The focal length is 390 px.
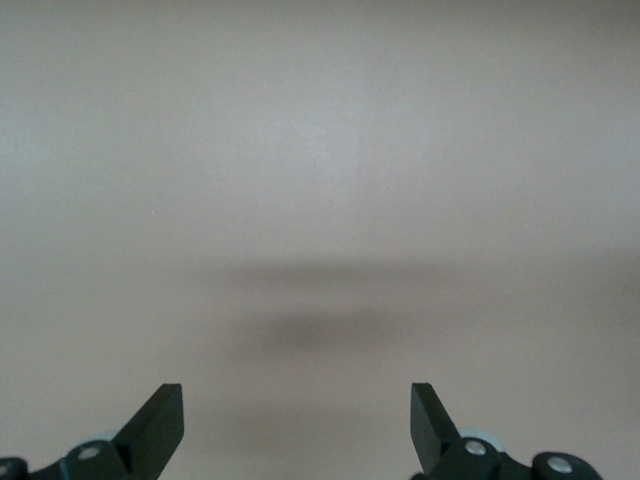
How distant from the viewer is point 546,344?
1.685 feet

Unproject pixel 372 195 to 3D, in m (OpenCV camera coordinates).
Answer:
(0.062, -0.062, 0.490)

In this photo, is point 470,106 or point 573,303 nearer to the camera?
point 470,106

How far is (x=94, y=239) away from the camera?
50.8 cm

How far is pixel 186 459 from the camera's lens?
55.2 cm

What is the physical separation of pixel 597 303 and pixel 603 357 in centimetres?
7.6

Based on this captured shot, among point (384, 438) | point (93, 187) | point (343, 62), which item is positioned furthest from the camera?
point (384, 438)

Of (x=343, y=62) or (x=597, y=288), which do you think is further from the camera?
(x=597, y=288)

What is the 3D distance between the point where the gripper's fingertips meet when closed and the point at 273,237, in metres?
0.349

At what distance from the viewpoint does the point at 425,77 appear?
18.39 inches

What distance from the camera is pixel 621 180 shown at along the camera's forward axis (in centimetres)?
48.0

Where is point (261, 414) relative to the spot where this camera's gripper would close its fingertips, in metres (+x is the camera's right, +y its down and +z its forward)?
(-0.076, 0.175, 0.375)

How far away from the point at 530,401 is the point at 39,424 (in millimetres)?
691

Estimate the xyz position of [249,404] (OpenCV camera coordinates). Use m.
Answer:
(-0.102, 0.223, 0.537)

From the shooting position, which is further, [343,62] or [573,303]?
[573,303]

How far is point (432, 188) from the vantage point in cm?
48.7

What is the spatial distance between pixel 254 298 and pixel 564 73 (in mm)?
475

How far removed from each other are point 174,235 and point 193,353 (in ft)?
0.536

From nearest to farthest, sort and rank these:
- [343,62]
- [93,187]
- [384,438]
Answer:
1. [343,62]
2. [93,187]
3. [384,438]

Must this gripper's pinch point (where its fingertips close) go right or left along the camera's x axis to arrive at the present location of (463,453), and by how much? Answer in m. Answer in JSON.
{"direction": "right", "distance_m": 0.048}

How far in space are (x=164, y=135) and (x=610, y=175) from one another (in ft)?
1.840

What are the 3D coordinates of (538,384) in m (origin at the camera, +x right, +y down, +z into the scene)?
(0.293, 0.190, 0.522)

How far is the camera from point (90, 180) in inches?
19.56

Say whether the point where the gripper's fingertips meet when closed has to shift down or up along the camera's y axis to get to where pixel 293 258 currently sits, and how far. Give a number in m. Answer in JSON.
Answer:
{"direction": "up", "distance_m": 0.044}

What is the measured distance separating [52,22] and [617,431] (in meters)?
0.906

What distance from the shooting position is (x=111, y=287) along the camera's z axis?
1.699 ft

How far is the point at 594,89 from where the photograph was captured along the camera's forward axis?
46.4 centimetres
